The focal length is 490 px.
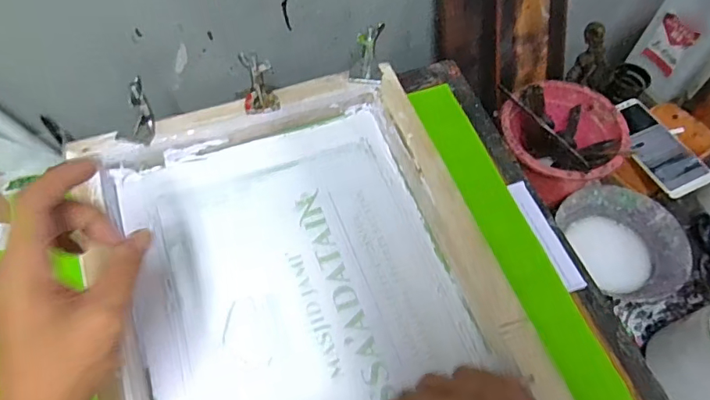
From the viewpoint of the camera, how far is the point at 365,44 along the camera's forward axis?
0.546m

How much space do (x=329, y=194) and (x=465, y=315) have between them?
0.605ft

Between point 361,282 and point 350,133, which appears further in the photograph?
point 350,133

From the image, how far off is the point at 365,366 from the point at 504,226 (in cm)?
21.3

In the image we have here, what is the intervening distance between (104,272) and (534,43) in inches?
25.05

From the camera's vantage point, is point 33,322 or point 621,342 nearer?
point 33,322

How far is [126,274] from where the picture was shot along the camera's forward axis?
29.2 cm

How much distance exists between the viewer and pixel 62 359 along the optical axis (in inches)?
10.13

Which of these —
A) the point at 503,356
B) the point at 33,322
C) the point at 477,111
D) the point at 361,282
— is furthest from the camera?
the point at 477,111

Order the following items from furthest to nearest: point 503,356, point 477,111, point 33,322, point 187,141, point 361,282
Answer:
point 477,111
point 187,141
point 361,282
point 503,356
point 33,322

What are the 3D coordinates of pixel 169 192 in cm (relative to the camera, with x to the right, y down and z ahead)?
(-19.9, -0.8, 51.4)

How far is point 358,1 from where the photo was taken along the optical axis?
2.148 ft

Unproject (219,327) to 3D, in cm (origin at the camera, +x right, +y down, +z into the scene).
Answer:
(-12.7, 11.9, 44.4)

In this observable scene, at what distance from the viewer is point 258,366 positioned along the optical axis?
427 millimetres

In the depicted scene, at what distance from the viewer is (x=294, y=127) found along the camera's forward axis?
1.857ft

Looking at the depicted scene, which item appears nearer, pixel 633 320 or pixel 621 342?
pixel 621 342

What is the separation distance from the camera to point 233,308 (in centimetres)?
45.4

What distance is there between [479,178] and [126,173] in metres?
0.386

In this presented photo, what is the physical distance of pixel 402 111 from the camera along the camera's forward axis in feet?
1.759

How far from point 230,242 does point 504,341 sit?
274mm

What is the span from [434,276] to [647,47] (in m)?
0.588

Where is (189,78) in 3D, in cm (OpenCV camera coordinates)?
(-22.1, -16.1, 64.7)

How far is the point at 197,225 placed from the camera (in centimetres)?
49.4
